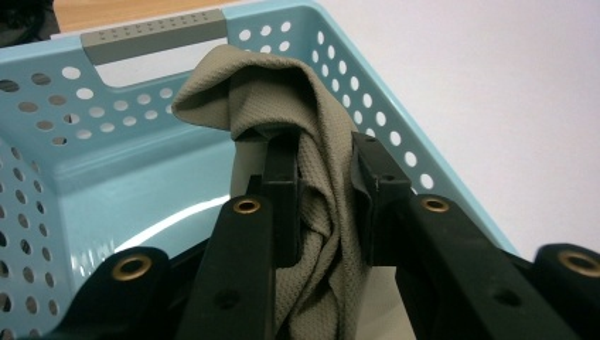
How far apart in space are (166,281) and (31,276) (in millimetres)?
139

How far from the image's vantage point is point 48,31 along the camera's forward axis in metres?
1.181

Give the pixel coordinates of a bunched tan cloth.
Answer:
(283, 91)

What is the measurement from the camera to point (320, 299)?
0.318ft

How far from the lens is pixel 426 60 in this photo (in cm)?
32.3

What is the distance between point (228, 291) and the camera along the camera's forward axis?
52mm

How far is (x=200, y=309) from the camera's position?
4.8 centimetres

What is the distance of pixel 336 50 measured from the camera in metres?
0.197

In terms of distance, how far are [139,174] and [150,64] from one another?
115mm

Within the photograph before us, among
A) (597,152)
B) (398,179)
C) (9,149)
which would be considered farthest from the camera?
(597,152)

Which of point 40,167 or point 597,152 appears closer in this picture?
point 40,167

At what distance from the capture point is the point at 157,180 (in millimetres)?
217

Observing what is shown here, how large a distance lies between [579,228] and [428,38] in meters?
0.231

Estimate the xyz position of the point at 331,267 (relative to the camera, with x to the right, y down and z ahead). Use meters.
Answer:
(0.010, 0.030, 0.095)

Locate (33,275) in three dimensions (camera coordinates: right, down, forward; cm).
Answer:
(-13.1, 5.1, 14.9)

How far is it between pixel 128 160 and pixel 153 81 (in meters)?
0.063

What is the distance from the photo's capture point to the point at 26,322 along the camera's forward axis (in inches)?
5.26

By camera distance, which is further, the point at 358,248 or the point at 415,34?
the point at 415,34
